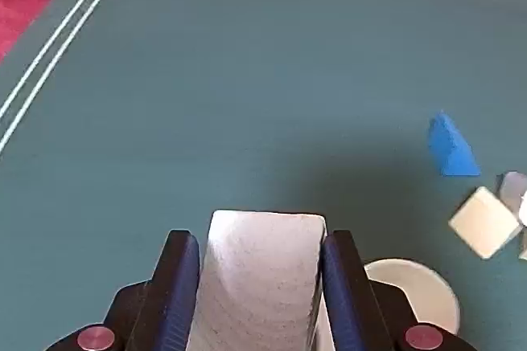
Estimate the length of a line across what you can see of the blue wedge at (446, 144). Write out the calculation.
Real size: about 4.0 cm
Opposite edges: (434, 116), (462, 178)
Apparent size = sqrt((462 - 434)^2 + (178 - 116)^2) = 68 px
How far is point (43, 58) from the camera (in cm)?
33.9
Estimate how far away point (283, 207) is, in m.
0.251
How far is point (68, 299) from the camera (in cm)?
19.7
